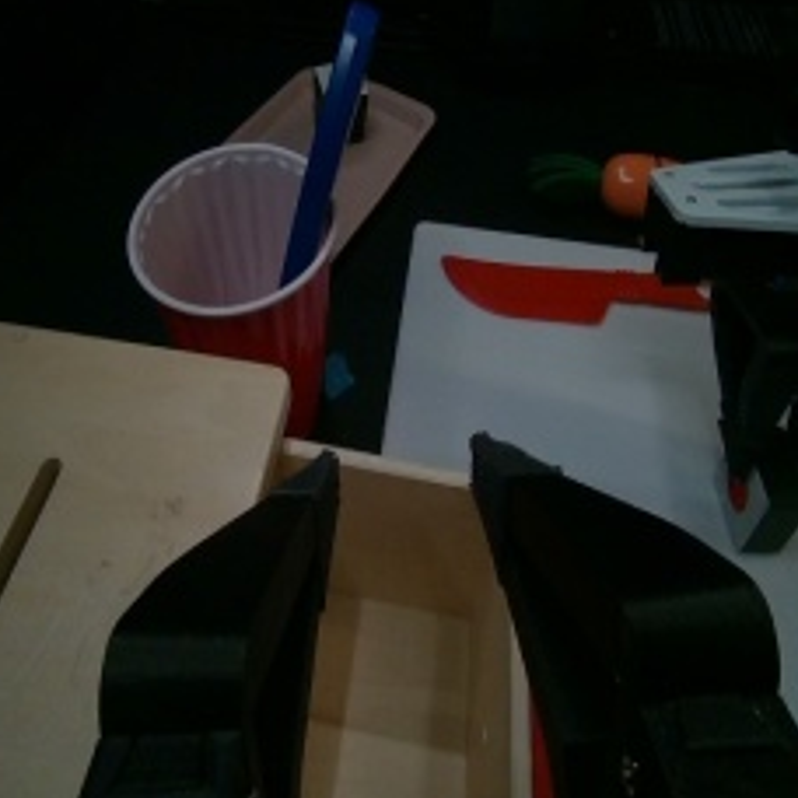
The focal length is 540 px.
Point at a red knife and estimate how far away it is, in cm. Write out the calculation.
Position in the image: (568, 285)
Edges: (570, 324), (574, 272)
Size in pixels = sqrt((574 - 570)**2 + (324 - 272)**2) = 52 px
Real size ~ 3.5 cm
Depth = focal length * real size / size in pixels = 540 * 3.5 / 52 = 36.3 cm
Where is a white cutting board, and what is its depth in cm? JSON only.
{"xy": [600, 400], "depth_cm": 31.6}
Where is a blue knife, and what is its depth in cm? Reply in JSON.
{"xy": [341, 138], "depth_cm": 22.0}
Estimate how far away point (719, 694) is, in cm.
7.0
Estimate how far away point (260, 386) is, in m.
0.19
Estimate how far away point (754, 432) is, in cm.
24.2
